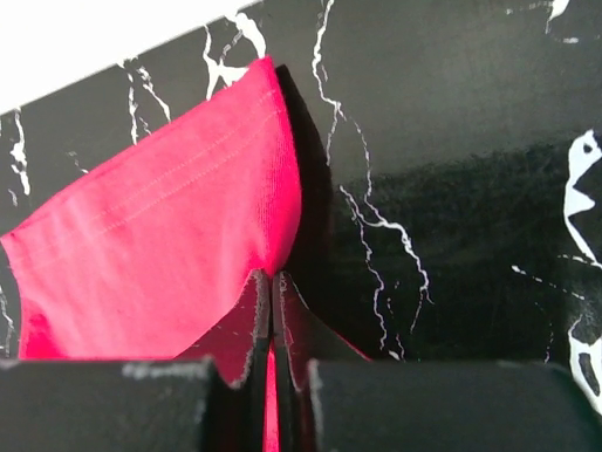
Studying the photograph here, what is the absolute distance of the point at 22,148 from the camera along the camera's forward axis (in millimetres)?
222

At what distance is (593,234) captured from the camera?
12.4 centimetres

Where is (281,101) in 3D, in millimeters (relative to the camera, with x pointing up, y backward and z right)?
(42, -155, -7)

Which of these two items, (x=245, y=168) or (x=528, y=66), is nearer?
(x=528, y=66)

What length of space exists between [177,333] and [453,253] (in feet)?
0.359

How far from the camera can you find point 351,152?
0.151 metres

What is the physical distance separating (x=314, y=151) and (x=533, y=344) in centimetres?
8.8

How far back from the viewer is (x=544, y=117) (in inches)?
5.02

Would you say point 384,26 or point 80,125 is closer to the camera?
point 384,26

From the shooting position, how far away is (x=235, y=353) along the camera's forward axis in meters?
0.082

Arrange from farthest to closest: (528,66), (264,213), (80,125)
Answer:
(80,125)
(264,213)
(528,66)

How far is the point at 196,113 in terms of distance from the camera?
0.174m

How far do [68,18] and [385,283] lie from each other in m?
0.169

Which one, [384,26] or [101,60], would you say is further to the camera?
[101,60]

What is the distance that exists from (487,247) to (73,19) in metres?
0.184

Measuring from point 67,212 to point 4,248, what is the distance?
0.199 ft

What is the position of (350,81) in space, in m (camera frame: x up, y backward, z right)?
(0.047, -0.150, 0.016)

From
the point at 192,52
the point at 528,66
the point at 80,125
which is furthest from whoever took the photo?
the point at 80,125

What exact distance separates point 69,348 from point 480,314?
17.6 cm

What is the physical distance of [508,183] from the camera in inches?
5.21

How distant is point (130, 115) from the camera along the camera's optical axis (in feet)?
0.626

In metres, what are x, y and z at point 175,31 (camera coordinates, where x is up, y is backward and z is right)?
(0.077, -0.177, -0.050)

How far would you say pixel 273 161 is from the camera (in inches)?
6.07
